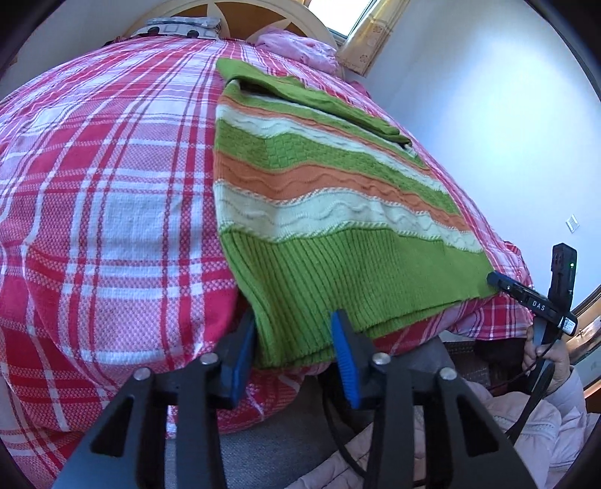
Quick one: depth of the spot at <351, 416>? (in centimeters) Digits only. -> 14.8
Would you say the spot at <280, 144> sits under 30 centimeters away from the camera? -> Yep.
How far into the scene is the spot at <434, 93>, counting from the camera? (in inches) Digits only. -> 54.1
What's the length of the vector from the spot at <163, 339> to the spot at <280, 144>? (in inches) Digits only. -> 7.3
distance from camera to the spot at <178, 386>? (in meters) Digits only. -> 0.064
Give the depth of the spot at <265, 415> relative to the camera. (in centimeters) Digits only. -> 10.7
